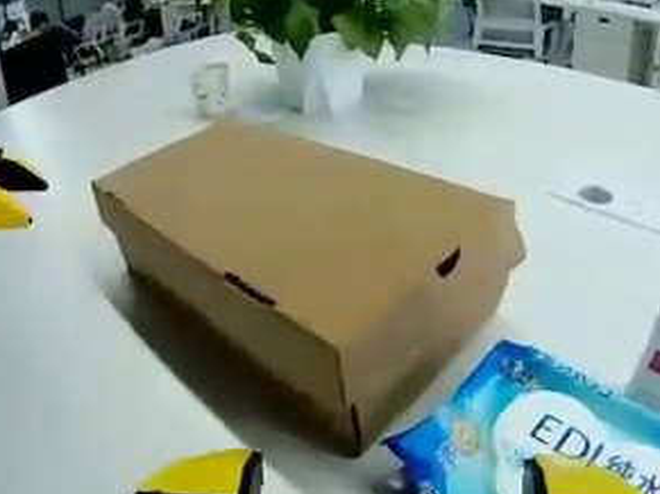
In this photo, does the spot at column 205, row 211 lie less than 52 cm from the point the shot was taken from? yes
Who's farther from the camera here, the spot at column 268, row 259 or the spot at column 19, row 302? the spot at column 19, row 302
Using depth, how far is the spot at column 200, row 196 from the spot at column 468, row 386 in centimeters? ~20.9 cm
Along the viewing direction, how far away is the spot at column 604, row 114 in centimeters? ~67.1 cm
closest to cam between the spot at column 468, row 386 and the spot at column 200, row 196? the spot at column 468, row 386
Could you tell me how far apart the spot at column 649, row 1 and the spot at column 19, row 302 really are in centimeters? ~564.6 cm
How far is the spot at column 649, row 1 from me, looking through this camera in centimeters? ~376.9 cm
